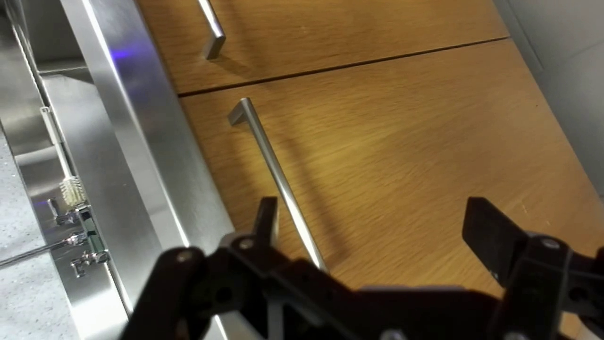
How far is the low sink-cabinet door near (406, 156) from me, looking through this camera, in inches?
About 16.9in.
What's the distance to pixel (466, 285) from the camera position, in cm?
Approximately 41.5cm.
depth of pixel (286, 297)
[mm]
Close to 89mm.
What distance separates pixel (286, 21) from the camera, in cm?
Pixel (286, 21) sits about 39.3cm away.
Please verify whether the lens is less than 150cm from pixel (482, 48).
yes
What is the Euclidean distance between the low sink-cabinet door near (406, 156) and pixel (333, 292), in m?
0.367m
